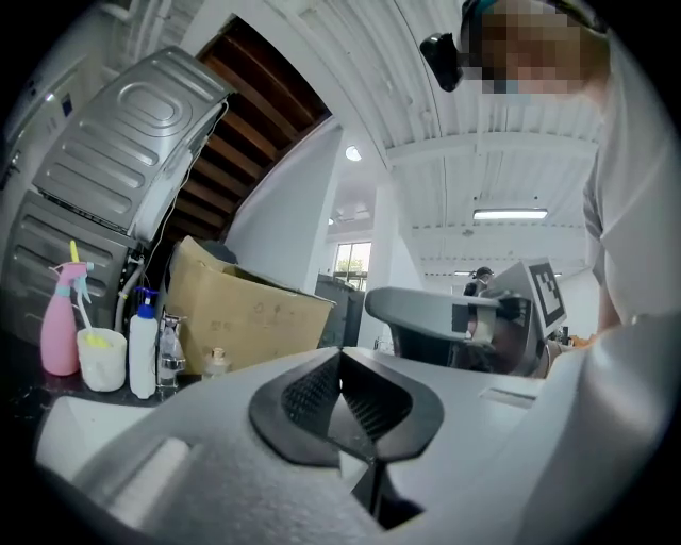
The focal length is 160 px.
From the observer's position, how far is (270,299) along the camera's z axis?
457 mm

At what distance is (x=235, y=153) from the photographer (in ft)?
4.089

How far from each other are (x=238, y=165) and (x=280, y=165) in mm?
575

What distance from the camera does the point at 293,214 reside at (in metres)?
1.199

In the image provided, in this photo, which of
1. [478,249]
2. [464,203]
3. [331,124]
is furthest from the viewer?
[478,249]

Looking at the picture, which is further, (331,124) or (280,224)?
(331,124)

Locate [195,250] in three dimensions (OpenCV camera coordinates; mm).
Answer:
(-702, -94, 624)

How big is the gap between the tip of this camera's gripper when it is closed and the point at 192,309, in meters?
0.409

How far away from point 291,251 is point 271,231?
39.9 cm

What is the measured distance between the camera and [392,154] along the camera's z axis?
1587 mm

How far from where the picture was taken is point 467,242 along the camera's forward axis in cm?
316.8

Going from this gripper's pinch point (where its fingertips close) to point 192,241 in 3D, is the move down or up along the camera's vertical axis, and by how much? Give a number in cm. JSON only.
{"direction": "up", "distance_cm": 19.5}

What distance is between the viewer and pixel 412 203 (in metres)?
2.541

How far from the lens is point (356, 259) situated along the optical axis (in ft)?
14.497

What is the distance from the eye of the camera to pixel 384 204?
1840 millimetres

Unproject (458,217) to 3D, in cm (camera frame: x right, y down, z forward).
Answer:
(223.3, -98.5, 254.2)

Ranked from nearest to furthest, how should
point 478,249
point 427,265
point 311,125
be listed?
1. point 311,125
2. point 478,249
3. point 427,265

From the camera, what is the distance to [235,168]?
1365mm

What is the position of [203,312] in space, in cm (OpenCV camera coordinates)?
(-32.9, 10.3, 31.5)

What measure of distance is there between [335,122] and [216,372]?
6.967ft

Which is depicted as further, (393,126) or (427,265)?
(427,265)

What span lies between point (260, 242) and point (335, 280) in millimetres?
776

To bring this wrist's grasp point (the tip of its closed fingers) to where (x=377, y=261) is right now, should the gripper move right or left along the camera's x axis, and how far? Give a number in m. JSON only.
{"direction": "right", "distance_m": 0.394}

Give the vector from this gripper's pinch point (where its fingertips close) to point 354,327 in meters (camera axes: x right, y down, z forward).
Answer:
(0.156, 0.556, 1.529)

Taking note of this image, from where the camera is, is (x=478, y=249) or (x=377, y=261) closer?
(x=377, y=261)

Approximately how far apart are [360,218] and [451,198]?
8.085 ft

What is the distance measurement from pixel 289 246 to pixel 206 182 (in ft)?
4.659
